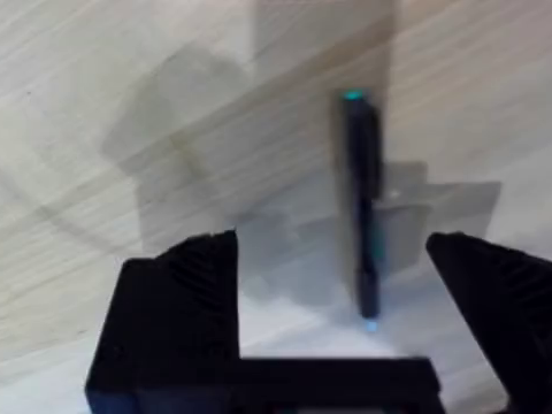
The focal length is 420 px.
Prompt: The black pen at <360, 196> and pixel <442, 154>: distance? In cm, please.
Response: 4.4 centimeters

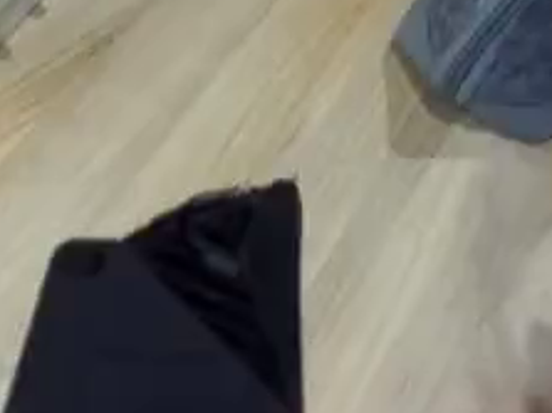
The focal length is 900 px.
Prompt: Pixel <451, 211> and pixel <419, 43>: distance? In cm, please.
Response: 6.7 centimeters

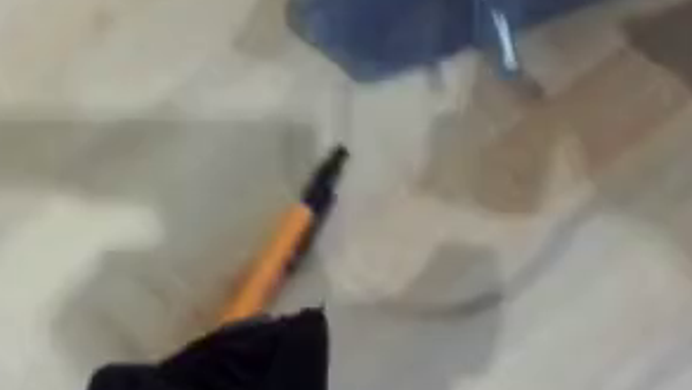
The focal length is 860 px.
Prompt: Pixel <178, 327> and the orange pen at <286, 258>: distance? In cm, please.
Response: 5.8 centimeters

